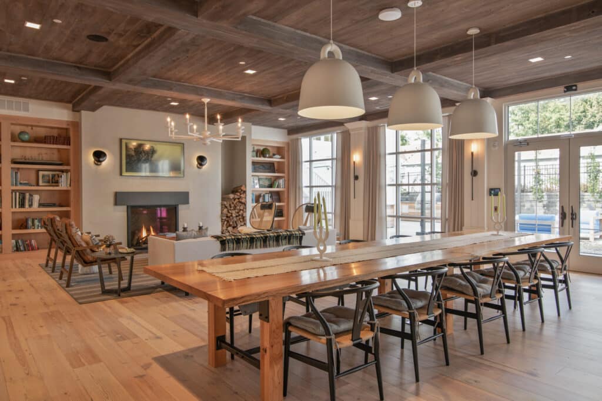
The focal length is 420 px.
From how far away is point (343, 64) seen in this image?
8.94 feet

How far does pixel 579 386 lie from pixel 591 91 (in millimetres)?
5067

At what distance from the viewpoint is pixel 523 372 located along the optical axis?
2863 mm

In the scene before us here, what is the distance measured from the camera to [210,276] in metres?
2.63

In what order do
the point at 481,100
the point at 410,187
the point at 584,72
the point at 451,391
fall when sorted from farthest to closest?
1. the point at 410,187
2. the point at 584,72
3. the point at 481,100
4. the point at 451,391

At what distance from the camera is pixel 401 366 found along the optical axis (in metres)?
3.00

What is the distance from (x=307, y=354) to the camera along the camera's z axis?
326cm

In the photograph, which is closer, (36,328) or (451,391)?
(451,391)

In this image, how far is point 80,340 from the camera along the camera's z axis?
3.56m

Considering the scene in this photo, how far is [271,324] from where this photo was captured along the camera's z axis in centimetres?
238

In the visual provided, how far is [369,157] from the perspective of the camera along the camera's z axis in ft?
30.3

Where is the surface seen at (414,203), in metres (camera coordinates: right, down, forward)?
(2.34, 0.07, 8.77)

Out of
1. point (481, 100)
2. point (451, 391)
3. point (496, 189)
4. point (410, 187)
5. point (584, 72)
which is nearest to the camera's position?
point (451, 391)

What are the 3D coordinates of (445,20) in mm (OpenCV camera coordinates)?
(1428, -1777, 4203)

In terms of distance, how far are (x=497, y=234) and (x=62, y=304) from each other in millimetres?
4925

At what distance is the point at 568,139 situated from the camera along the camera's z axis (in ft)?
21.0

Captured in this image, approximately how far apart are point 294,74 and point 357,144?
3.62 meters

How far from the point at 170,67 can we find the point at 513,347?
5.19 metres

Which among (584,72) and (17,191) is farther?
(17,191)

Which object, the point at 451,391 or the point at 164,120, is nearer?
the point at 451,391

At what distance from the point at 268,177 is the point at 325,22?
7.34m

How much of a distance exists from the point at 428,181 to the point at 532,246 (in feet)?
14.4

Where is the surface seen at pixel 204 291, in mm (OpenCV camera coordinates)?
(-510, 479, 2242)
